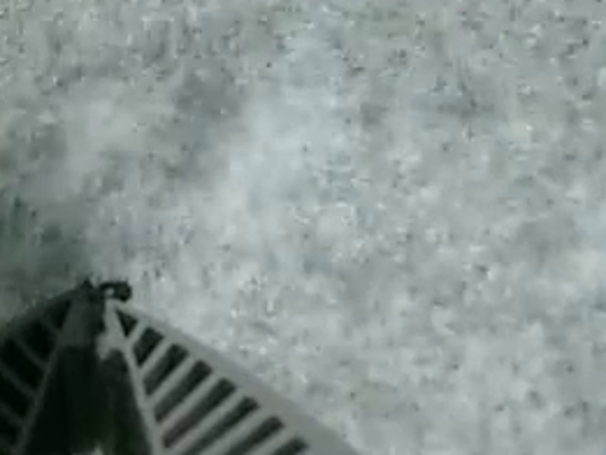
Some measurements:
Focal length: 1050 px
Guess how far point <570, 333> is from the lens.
approximately 5.2 inches

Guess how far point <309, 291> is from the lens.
approximately 5.1 inches

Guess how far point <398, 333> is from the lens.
approximately 5.1 inches

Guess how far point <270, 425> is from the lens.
approximately 4.0 inches

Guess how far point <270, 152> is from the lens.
approximately 5.1 inches

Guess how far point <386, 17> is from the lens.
approximately 5.1 inches

